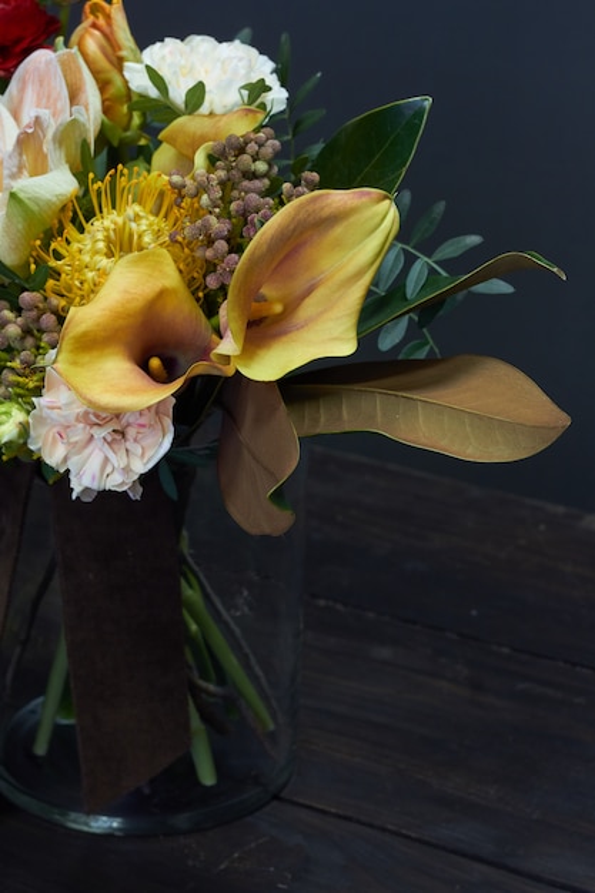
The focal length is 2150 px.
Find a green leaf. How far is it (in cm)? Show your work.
Pixel: (445, 288)
Edges: (360, 317), (542, 257)
Size in pixels = sqrt((542 - 360)^2 + (317 - 257)^2) = 192 px
True size ≈ 8.5 cm
Depth = focal length * true size / size in pixels = 2150 * 8.5 / 192 = 95.2 cm
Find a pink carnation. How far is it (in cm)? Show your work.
Pixel: (97, 440)
Edges: (30, 422), (161, 455)
Size in pixels = sqrt((161 - 30)^2 + (455 - 422)^2) = 135 px
True size ≈ 5.7 cm
Depth = focal length * true size / size in pixels = 2150 * 5.7 / 135 = 90.8 cm
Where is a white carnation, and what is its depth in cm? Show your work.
Pixel: (209, 72)
Edges: (124, 63), (286, 90)
Size in pixels = sqrt((286 - 124)^2 + (90 - 63)^2) = 164 px
True size ≈ 7.5 cm
Depth = focal length * true size / size in pixels = 2150 * 7.5 / 164 = 98.3 cm
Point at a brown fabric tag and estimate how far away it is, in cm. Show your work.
Pixel: (123, 635)
Edges: (112, 492), (129, 789)
Size in pixels = sqrt((129 - 112)^2 + (789 - 492)^2) = 297 px
True size ≈ 14.7 cm
Depth = focal length * true size / size in pixels = 2150 * 14.7 / 297 = 106.4 cm
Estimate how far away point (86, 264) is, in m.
0.93
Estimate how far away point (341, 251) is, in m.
0.90
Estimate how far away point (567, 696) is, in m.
1.24
